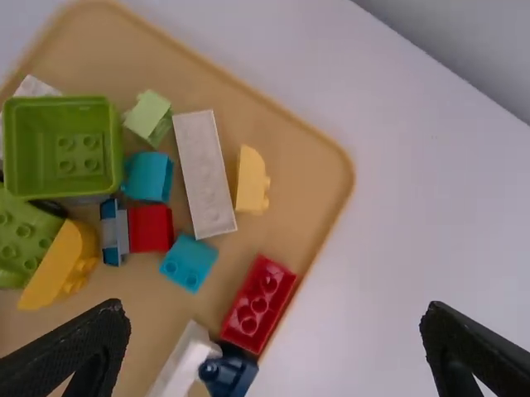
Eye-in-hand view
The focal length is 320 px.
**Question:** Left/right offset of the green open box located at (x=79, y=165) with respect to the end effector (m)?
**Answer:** Left 0.136 metres

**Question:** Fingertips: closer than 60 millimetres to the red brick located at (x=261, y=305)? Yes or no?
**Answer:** No

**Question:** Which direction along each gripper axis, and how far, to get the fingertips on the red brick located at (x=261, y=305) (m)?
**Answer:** Left 0.008 metres, then down 0.101 metres, then forward 0.110 metres

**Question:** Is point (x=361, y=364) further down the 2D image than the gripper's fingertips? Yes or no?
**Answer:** Yes

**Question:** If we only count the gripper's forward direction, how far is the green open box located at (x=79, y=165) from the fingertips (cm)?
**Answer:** ~14.5 centimetres

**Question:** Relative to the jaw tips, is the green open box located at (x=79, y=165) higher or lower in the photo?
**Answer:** Higher

